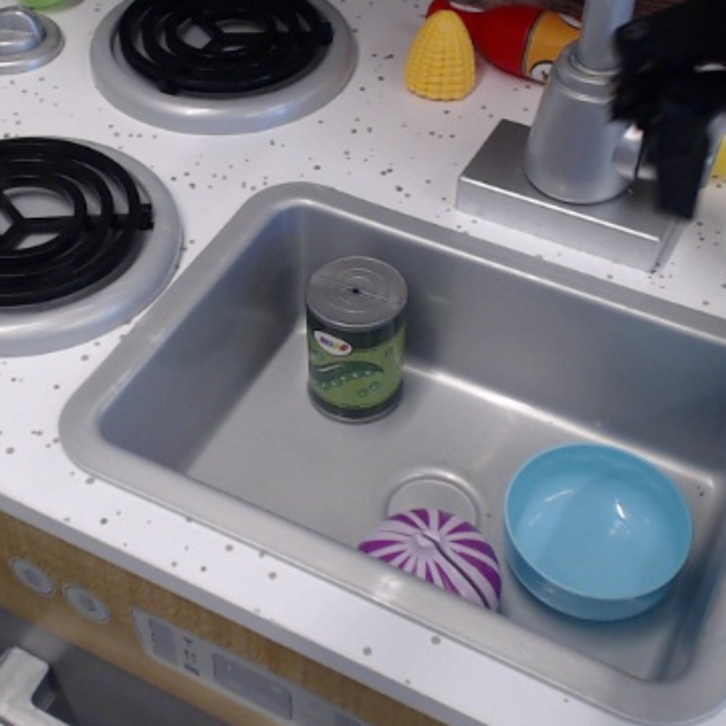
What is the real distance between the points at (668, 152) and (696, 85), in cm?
2.0
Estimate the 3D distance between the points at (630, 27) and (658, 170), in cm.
4.5
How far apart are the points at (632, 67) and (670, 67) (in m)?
0.012
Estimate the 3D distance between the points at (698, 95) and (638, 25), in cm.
2.6
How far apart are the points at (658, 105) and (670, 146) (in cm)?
1.2
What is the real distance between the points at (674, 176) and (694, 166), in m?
0.006
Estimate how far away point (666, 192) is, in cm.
36.7
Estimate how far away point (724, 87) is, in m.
0.348
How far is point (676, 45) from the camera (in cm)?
33.3
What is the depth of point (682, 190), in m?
0.366
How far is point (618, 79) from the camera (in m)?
0.352
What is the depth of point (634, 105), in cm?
34.9
